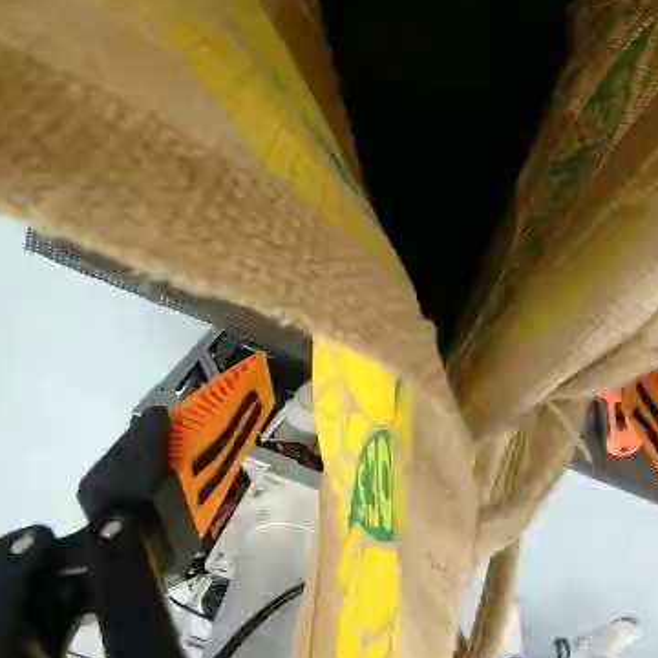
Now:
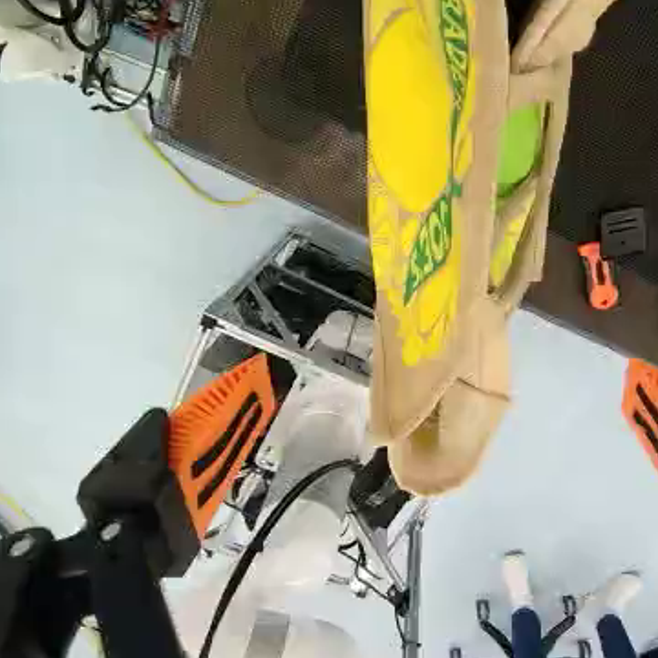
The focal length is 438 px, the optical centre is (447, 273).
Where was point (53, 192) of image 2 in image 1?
[2, 225]
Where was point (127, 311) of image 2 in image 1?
[88, 352]
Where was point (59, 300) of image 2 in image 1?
[14, 338]
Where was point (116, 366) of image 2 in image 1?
[79, 407]
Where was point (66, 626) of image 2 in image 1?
on the gripper
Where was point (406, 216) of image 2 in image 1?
[355, 410]
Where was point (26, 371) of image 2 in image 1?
out of view
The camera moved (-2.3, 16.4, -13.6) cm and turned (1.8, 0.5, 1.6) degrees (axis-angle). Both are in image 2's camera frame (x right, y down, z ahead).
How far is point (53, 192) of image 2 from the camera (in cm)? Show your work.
Match in image 1: (2, 225)
Lens distortion: too large to triangulate
Estimated depth: about 115.6 cm
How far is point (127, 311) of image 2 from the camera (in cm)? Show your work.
Match in image 1: (88, 352)
Lens distortion: small
With the camera's turn undone = (88, 352) rotated by (-1.8, -0.5, -1.6) degrees = (82, 377)
Disparity in y = 377 - 311 = 66 px
Pixels from centre = 377 - 273 = 104 px
Depth = (focal length * move down - pixels from centre * move ahead) / disparity = (438 * 16.4 - 104 * (-13.6)) / 66 = (7183.2 - (-1414.4)) / 66 = 8597.6 / 66 = 130.3 cm
